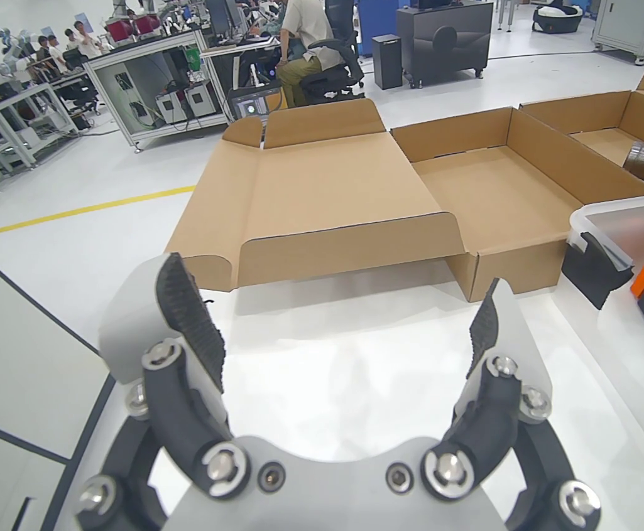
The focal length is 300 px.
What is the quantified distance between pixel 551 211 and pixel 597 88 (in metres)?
3.231

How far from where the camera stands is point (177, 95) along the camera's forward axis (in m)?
2.921

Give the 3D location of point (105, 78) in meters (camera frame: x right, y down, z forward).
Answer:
(-2.096, -1.803, 2.842)

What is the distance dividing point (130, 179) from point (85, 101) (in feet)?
11.586

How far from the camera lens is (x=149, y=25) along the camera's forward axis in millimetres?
3169

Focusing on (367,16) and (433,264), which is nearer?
(433,264)

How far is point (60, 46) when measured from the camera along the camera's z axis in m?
5.210

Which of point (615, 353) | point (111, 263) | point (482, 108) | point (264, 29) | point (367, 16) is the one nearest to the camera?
point (615, 353)

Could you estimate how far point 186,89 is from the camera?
2.898 meters

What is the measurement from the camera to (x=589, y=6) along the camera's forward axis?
423.1 centimetres

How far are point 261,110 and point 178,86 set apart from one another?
103.1 centimetres

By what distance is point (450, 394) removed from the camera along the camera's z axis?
242mm

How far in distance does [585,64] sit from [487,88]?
1228mm

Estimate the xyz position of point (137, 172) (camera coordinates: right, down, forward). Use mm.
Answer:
(-1651, -831, 2707)

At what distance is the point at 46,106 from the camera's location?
4.101 metres

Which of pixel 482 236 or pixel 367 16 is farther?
pixel 367 16

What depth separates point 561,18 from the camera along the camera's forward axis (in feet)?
12.444

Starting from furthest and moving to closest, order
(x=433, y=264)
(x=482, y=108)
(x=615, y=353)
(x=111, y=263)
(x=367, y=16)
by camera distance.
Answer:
(x=367, y=16) > (x=482, y=108) > (x=111, y=263) > (x=433, y=264) > (x=615, y=353)

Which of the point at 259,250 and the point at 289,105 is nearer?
the point at 259,250

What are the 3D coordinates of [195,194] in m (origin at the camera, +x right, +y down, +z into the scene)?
(-0.145, -0.081, 0.346)

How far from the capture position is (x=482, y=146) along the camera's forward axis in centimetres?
50.9

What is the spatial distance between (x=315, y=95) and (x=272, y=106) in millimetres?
402

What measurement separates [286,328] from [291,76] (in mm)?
2740
